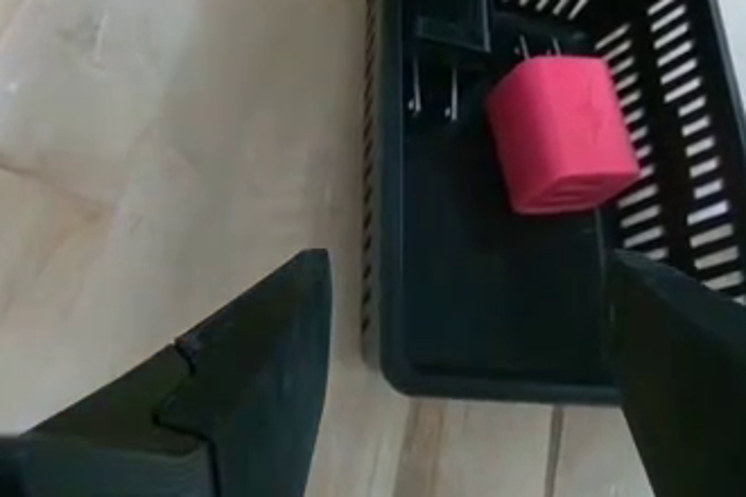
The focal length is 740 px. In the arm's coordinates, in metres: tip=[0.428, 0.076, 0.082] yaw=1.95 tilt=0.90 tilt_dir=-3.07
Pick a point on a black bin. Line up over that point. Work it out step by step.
Black bin: at (473, 292)
Going straight down, the gripper lands at: (395, 354)
Error right in the picture ≈ 0.042 m
Error up in the picture ≈ 0.033 m
Picture right, in the arm's axes = (cos(yaw), sin(yaw)) = (cos(1.95), sin(1.95)) = (-0.370, 0.929)
Picture up, in the arm's axes = (-sin(yaw), cos(yaw)) = (-0.929, -0.370)
Move = error right · picture right + error up · picture up = 0.042 · (-0.370, 0.929) + 0.033 · (-0.929, -0.370) = (-0.046, 0.027) m
Target = tip + move = (0.428, 0.076) + (-0.046, 0.027) = (0.382, 0.103) m
Distance to move = √((-0.046)² + 0.027²) = 0.053 m
Lined up already (within 0.02 m)? 0.053 ≥ 0.02, so no
